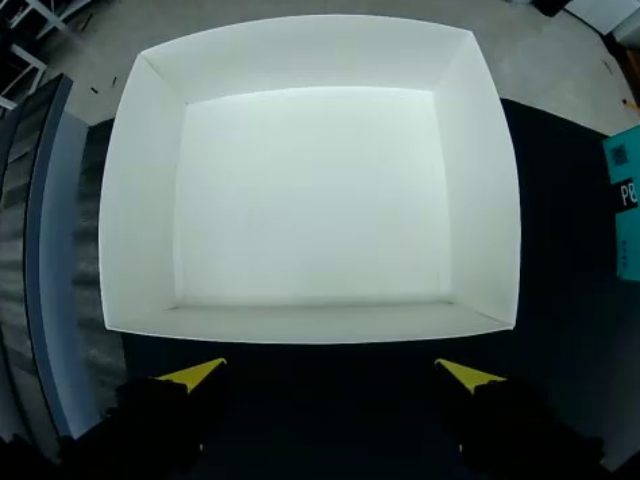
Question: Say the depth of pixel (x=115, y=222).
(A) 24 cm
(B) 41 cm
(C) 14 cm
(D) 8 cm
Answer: (A) 24 cm

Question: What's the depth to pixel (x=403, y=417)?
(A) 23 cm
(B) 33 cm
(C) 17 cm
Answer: (B) 33 cm

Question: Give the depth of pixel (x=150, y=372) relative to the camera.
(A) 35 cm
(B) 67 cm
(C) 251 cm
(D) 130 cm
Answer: (A) 35 cm

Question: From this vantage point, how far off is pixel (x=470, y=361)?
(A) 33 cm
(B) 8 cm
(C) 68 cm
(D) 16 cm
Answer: (A) 33 cm

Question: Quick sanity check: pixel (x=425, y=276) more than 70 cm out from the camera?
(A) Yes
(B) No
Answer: (B) No

